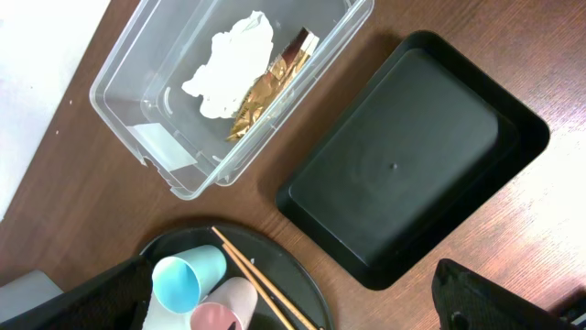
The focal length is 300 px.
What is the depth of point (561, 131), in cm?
33.6
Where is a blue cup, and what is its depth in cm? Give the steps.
Position in the image: (181, 284)
Opposite edges: (170, 256), (207, 294)
Size in the image = √((207 - 170)² + (294 - 256)²) = 53 px
Actual size ≈ 7.3 cm
Depth = focal length × actual size / size in the image = 300 × 7.3 / 53 = 41.3 cm
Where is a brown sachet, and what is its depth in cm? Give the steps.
Position in the image: (286, 67)
Opposite edges: (229, 132), (313, 35)
Size in the image = √((313 - 229)² + (132 - 35)²) = 128 px
Actual size ≈ 15.9 cm
Depth = focal length × actual size / size in the image = 300 × 15.9 / 128 = 37.3 cm
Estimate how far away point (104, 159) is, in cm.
49.6
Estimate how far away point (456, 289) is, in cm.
8.2
